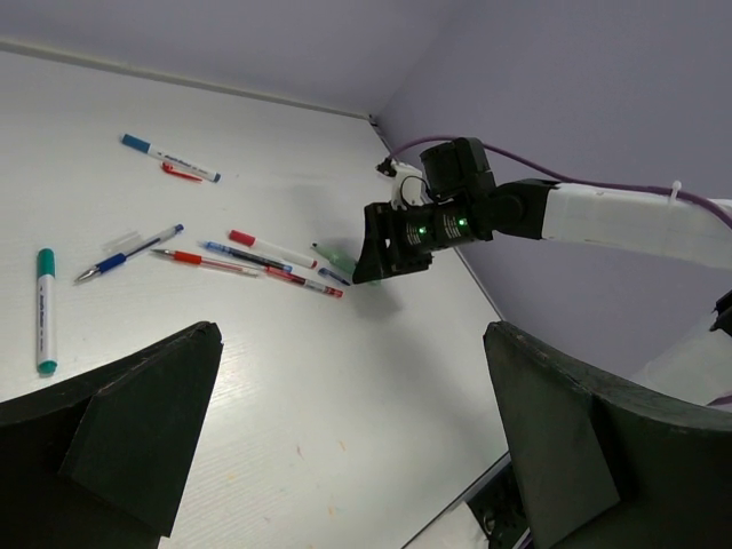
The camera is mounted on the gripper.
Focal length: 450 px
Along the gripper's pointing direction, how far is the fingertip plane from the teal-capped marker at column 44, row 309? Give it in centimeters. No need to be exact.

around 14 cm

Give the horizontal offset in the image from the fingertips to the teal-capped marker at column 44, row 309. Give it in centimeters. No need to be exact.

left 28 cm

